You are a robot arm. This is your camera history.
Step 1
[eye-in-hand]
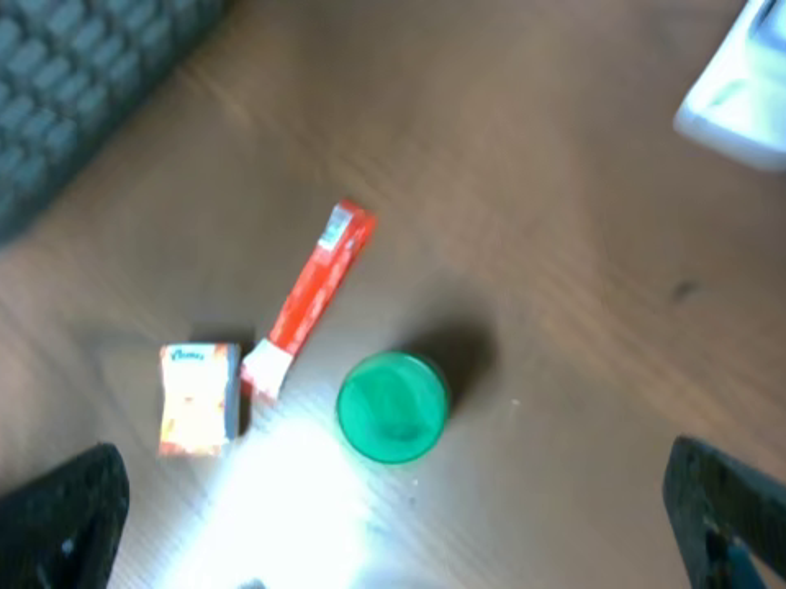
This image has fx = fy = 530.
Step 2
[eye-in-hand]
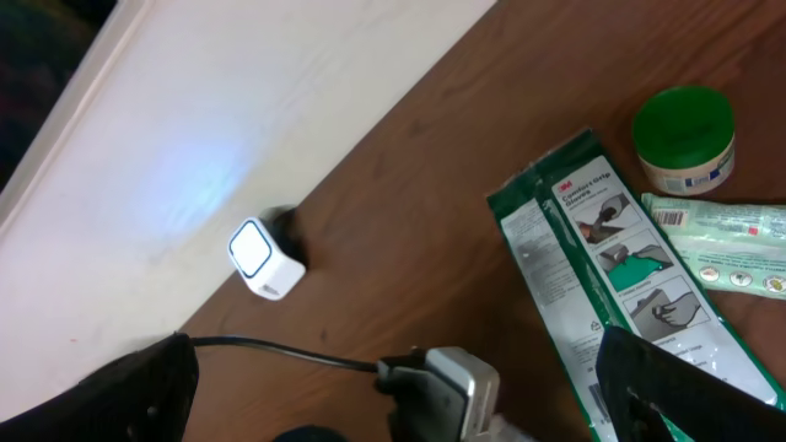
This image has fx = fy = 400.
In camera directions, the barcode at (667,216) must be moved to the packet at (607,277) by 4.6cm left, 5.6cm down and 1.5cm forward.
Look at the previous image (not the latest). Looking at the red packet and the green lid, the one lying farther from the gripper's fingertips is the red packet.
